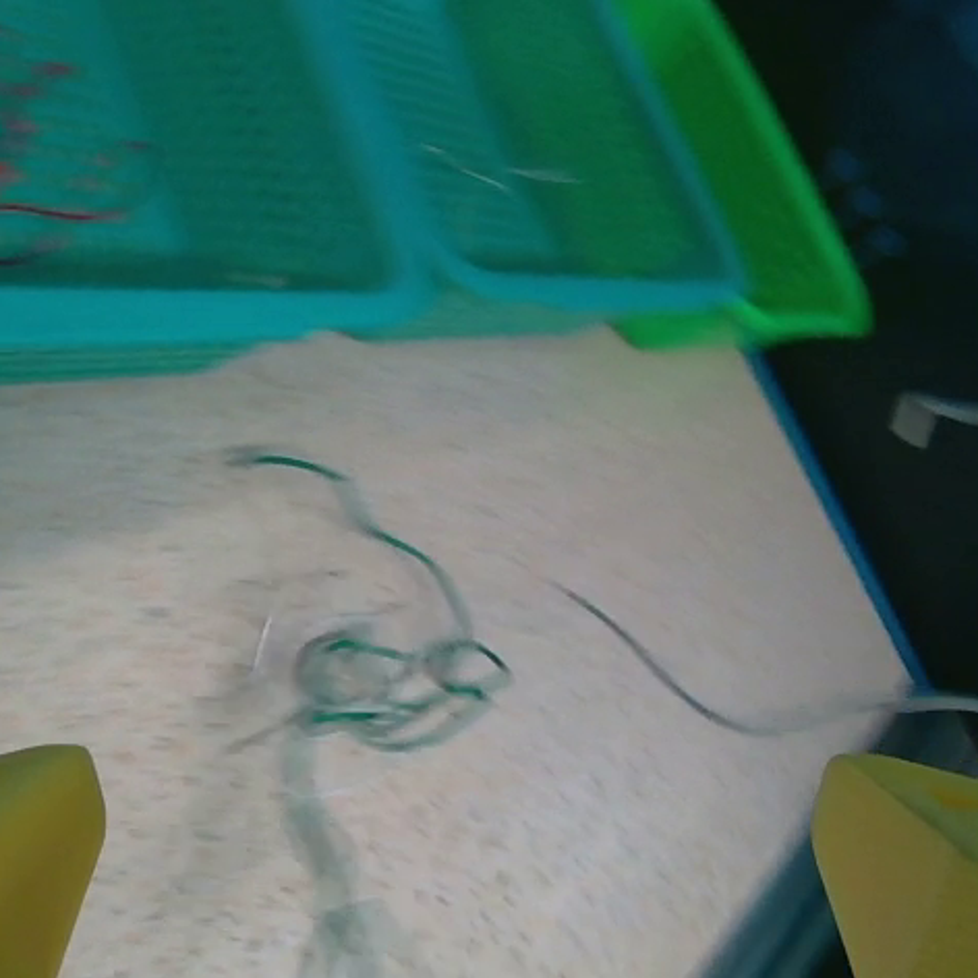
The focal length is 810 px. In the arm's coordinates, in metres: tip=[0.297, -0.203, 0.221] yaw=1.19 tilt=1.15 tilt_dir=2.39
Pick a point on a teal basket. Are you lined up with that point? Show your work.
Teal basket: pixel (260, 228)
Spot straight below the gripper: (15, 901)
Gap right in the picture ≈ 0.015 m
Gap up in the picture ≈ 0.247 m
Picture right, in the arm's axes = (cos(yaw), sin(yaw)) = (cos(1.19), sin(1.19)) = (0.372, 0.928)
Picture up, in the arm's axes = (-sin(yaw), cos(yaw)) = (-0.928, 0.372)
Move = gap right * picture right + gap up * picture up = 0.015 * (0.372, 0.928) + 0.247 * (-0.928, 0.372) = (-0.224, 0.106) m
Goal = tip + move = (0.297, -0.203) + (-0.224, 0.106) = (0.073, -0.097) m
Length of the move = sqrt((-0.224)^2 + 0.106^2) = 0.248 m
Lined up (within 0.02 m)? 0.248 >= 0.02, so no
